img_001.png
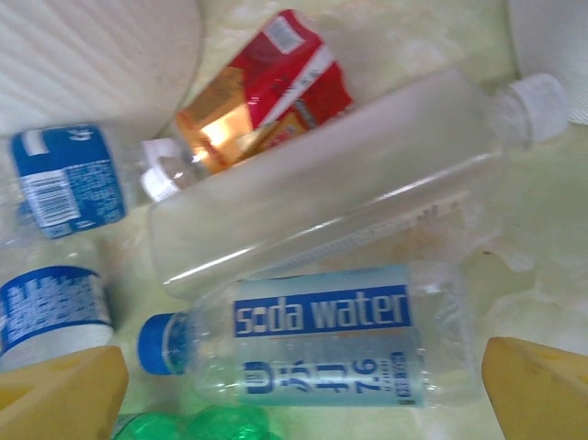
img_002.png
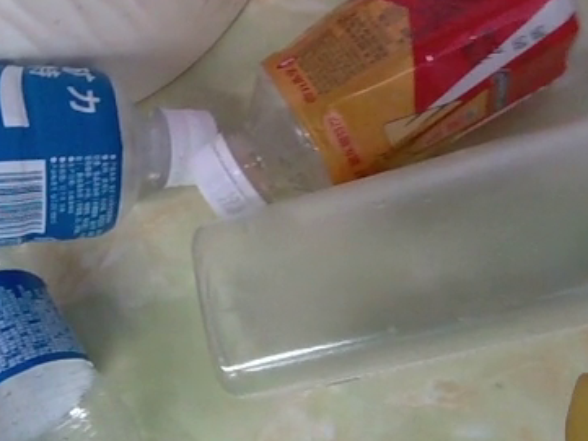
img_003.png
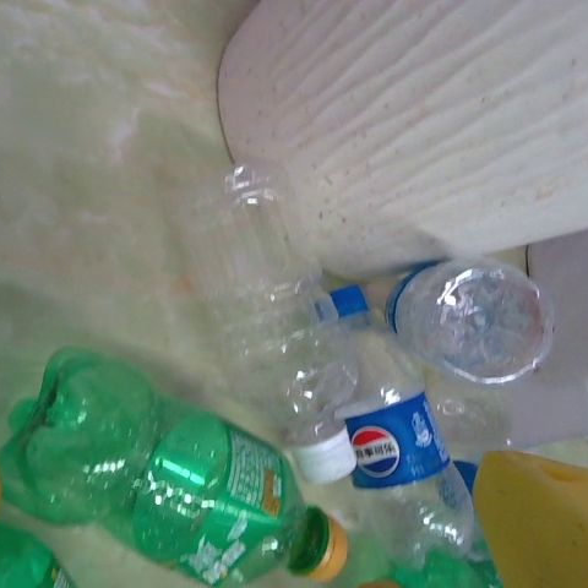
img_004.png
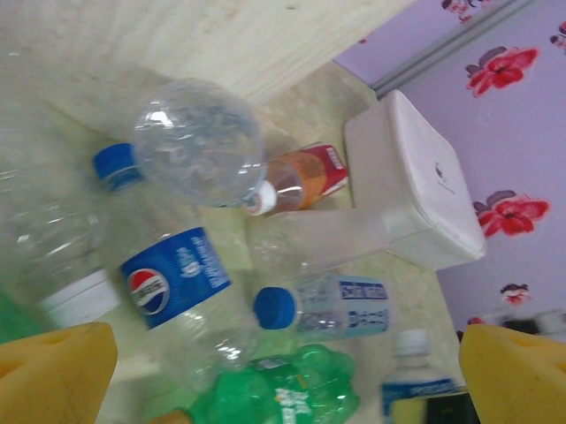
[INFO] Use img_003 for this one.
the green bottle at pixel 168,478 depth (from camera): 169mm
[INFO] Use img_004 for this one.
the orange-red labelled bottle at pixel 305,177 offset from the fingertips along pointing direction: 227mm
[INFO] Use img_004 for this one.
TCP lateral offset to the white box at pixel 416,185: right by 159mm
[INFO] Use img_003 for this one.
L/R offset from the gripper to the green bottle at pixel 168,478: left by 23mm
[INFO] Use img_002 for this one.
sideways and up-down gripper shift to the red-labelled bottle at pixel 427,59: right by 56mm, up by 20mm
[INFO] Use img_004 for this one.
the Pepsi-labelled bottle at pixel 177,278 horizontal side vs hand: left
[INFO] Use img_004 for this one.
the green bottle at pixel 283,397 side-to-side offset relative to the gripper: left by 2mm
